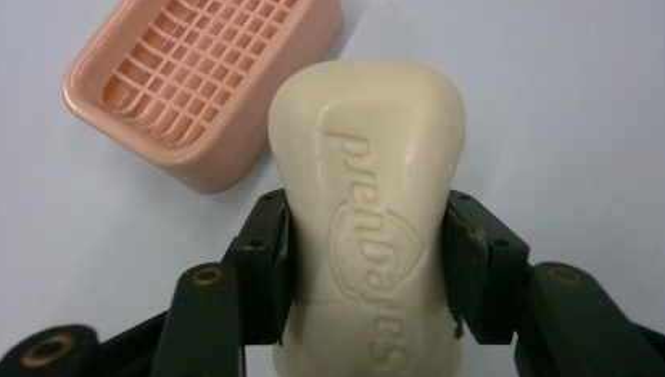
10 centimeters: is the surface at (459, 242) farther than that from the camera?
No.
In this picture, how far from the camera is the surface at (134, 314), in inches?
Around 6.1 inches.
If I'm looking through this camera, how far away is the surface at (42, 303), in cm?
Its depth is about 16.4 centimeters.
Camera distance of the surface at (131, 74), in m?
Approximately 0.170 meters.
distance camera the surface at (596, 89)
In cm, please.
That's 15.4 centimeters.
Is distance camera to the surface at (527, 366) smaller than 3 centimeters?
No.
